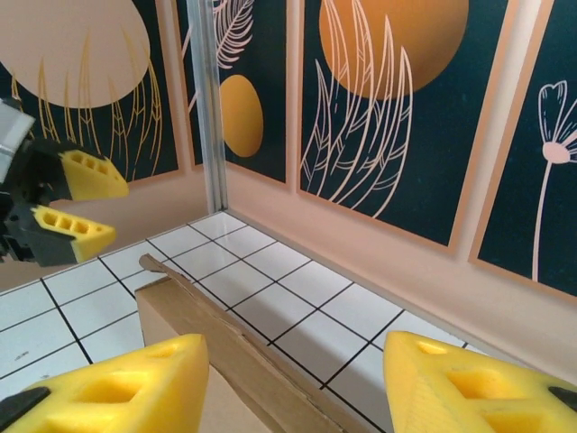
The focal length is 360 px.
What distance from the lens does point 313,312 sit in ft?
1.861

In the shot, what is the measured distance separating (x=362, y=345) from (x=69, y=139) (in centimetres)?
63.4

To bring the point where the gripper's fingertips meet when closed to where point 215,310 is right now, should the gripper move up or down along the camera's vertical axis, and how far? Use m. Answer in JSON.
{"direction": "down", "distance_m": 0.047}

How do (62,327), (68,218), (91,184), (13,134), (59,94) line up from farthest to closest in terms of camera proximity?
(59,94), (62,327), (91,184), (68,218), (13,134)

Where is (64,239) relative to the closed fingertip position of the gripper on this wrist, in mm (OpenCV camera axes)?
(-181, -19, 189)

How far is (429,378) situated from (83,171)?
1.145ft

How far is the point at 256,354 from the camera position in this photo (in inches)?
11.22

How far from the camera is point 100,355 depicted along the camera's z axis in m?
0.488

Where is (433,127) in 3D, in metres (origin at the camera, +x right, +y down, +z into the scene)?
(0.200, -0.128, 0.490)

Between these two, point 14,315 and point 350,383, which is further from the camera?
point 14,315

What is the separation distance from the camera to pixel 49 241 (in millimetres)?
281

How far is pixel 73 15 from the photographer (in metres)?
0.611

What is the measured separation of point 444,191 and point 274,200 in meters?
0.384

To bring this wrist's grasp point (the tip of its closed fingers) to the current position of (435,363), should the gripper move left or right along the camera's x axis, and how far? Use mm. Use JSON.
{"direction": "right", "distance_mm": 28}

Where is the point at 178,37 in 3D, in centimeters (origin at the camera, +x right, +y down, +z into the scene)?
(-23.2, -38.4, 74.3)

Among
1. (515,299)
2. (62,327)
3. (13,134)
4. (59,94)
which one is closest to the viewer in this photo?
(13,134)

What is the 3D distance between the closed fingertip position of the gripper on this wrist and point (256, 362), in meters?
0.206

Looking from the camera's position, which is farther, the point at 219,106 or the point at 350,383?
the point at 219,106

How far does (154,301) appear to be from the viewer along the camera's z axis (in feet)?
1.143

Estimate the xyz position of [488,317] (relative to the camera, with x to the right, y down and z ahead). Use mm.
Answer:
(293, 143, 517)

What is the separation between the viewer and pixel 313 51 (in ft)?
1.944

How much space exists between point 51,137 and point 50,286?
0.268 metres

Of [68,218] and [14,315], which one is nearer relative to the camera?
[68,218]

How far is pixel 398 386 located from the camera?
0.082 meters

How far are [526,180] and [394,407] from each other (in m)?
0.442

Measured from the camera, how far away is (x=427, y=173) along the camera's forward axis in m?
0.517

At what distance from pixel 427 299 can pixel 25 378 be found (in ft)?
1.925
